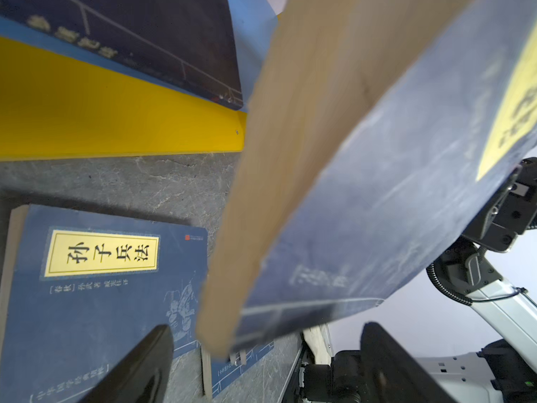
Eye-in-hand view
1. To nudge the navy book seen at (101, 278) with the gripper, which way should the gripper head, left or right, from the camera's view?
Left
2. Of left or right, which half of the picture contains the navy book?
Left
